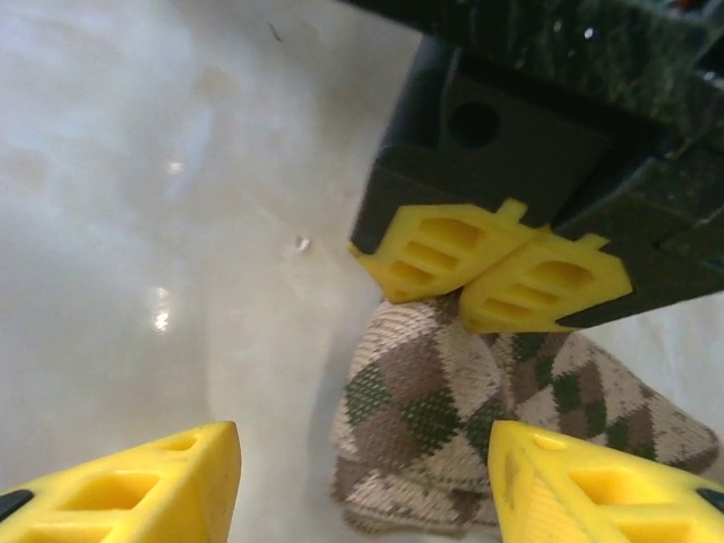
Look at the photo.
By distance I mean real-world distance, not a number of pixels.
- Work out how far pixel (98, 471) is from pixel (651, 50). No need to be exact.
- 9 cm
- Would you say pixel (394, 298) sits under 30 cm away from the camera? Write 1 for yes and 0 for no.
- 1
- Based on this photo, what's the distance between pixel (488, 430) and pixel (105, 93)? No need to be exact.
- 12 cm
- depth from camera for pixel (105, 93)
No need to be exact.
- 11 cm
- How far is pixel (156, 446) from me, looking through this camera? No need to be exact.
- 8 cm
- What's the camera's distance to pixel (98, 471)? No need to be exact.
- 7 cm
- Who's farther from the camera here, pixel (488, 430) or pixel (651, 50)?
- pixel (488, 430)
- Give the depth of pixel (238, 69) relative to the camera. No need to be exact.
- 13 cm
